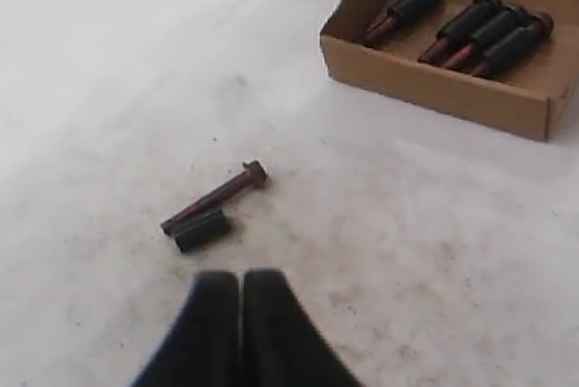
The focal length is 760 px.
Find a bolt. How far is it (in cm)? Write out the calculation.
Position in the image: (255, 176)
Edges: (170, 217), (263, 170)
Apparent size = sqrt((263 - 170)^2 + (217 - 170)^2) = 104 px
Actual size ≈ 6.6 cm
Depth = focal length * actual size / apparent size = 760 * 6.6 / 104 = 48.2 cm
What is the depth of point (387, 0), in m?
0.572
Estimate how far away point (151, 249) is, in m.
0.476
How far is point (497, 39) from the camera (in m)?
0.505
